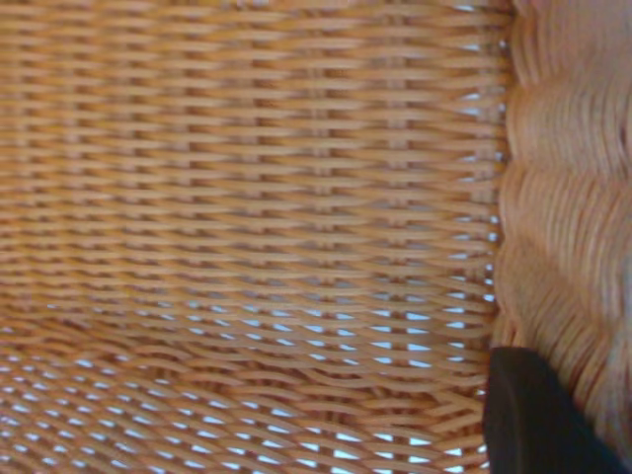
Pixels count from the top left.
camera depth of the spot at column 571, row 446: 3.5 inches
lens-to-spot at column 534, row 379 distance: 4.3 inches
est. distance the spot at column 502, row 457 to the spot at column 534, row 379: 0.9 inches
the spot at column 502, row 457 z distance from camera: 3.5 inches
